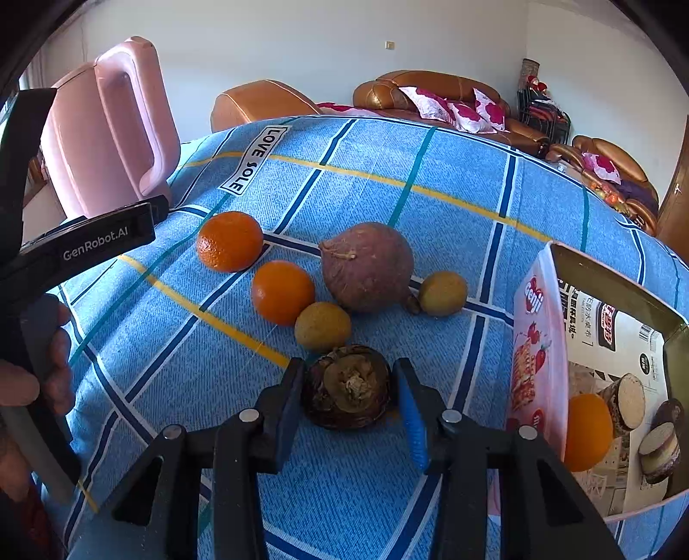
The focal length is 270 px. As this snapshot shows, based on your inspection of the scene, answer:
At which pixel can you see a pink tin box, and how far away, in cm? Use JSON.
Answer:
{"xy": [538, 345], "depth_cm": 9.9}

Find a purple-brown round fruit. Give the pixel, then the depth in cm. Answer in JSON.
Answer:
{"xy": [368, 266], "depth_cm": 11.6}

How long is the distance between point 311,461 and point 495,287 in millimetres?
151

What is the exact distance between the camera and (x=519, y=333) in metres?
0.13

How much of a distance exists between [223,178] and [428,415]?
27.2 cm

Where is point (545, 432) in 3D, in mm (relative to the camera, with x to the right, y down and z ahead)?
(72, 49, 67)

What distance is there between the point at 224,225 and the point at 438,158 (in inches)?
6.84

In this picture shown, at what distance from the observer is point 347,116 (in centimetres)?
23.3

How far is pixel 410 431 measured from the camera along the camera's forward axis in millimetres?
82

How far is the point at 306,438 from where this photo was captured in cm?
10.5

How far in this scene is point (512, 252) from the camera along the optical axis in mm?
166

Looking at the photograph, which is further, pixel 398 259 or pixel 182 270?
pixel 182 270

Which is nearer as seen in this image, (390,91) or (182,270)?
(182,270)

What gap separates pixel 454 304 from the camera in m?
0.13

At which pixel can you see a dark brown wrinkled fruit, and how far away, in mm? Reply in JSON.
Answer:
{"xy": [347, 392], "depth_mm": 100}

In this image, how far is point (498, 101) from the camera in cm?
205.7

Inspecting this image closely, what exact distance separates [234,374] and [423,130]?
24.3 cm

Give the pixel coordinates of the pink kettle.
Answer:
[108, 137]

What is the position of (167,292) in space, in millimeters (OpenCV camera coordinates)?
(-129, -3, 159)

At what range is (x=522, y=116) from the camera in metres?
2.29

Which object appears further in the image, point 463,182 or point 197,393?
point 463,182
